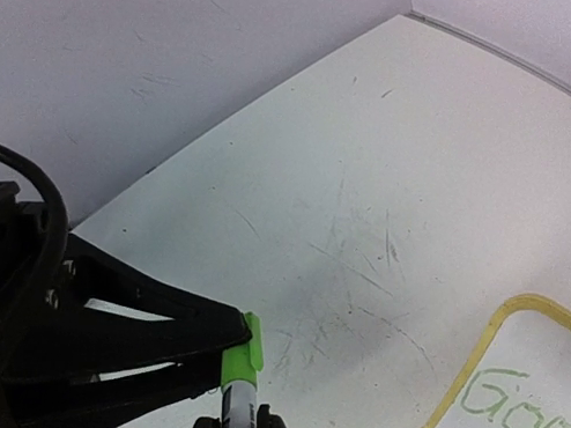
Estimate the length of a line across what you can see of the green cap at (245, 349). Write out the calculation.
Real span ~ 1.2 cm
Opposite edges: (225, 349), (261, 349)
Span in the image = 261 - 225 = 36 px
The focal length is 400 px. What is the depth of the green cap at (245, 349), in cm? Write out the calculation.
Depth = focal length * real span / span in the image = 400 * 1.2 / 36 = 13.3 cm
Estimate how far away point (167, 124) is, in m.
0.582
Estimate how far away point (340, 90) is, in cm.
54.9
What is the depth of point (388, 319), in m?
0.344
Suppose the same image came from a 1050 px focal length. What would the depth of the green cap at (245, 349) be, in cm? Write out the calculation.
Depth = focal length * real span / span in the image = 1050 * 1.2 / 36 = 35.0 cm
